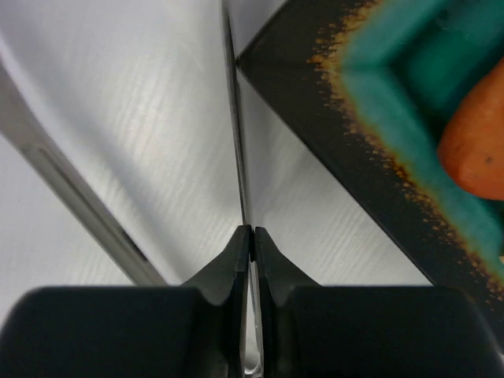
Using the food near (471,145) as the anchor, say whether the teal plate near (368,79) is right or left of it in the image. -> left
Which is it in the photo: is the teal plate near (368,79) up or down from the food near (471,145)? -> up
